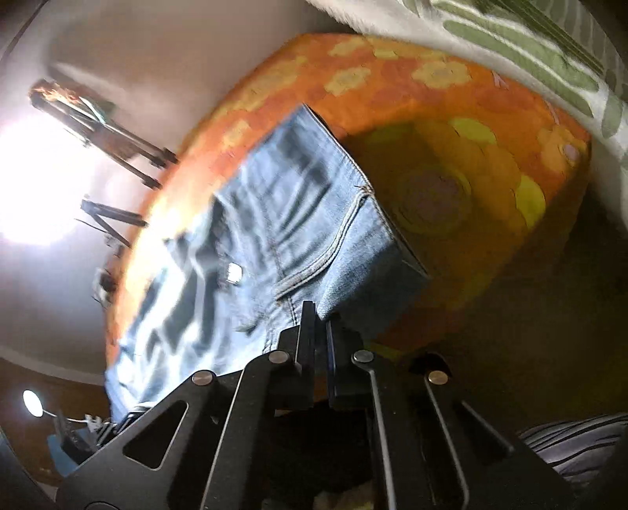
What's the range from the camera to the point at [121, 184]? Approx. 0.500 meters
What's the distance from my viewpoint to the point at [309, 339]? Approx. 0.091 meters
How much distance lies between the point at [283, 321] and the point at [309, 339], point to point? Approx. 0.066 meters
